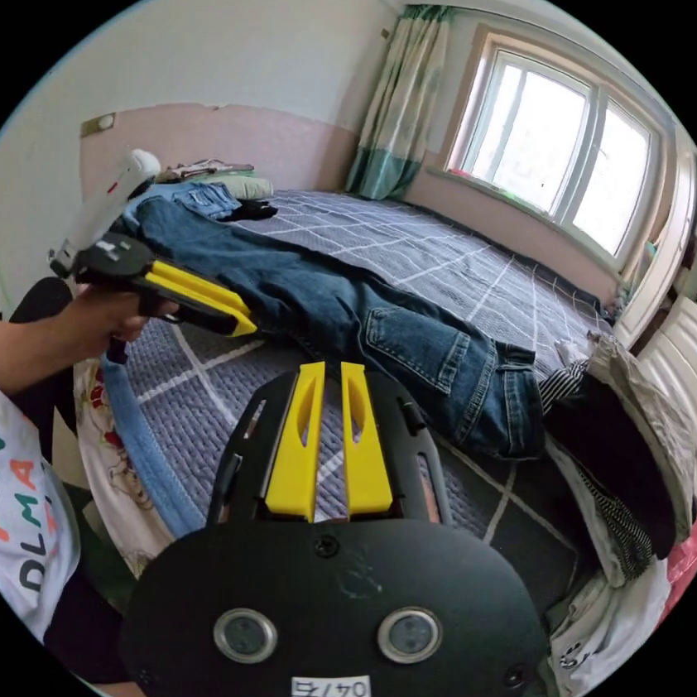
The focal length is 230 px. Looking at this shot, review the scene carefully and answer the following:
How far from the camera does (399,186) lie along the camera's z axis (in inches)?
78.67

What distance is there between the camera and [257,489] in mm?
58

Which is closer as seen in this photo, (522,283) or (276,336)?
(276,336)

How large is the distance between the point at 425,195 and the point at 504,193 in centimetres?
75.3

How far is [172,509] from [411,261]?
90.2 centimetres

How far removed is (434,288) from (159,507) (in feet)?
2.516

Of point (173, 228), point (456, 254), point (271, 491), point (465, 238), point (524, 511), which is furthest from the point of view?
point (465, 238)

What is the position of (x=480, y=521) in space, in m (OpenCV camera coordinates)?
(0.163, 0.205, 0.204)

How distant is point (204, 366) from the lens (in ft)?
0.928

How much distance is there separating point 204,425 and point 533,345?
0.796 m

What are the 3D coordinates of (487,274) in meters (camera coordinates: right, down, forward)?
(0.670, -0.369, 0.987)

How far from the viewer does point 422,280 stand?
27.37 inches

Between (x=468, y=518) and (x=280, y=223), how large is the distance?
1002 millimetres

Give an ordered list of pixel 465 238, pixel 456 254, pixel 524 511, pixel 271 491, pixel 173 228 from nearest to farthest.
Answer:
pixel 271 491 < pixel 524 511 < pixel 173 228 < pixel 456 254 < pixel 465 238

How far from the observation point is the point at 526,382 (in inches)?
10.56

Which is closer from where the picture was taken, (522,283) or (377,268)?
(377,268)

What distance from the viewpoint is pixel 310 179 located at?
180.5 centimetres

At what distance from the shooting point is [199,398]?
0.808 ft

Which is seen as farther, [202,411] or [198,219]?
[198,219]

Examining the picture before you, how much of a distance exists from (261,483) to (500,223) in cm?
238.1

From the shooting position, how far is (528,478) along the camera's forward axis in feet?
0.829

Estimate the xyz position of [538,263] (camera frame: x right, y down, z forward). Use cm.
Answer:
(162.7, -76.3, 154.1)

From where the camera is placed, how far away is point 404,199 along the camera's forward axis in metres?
2.117
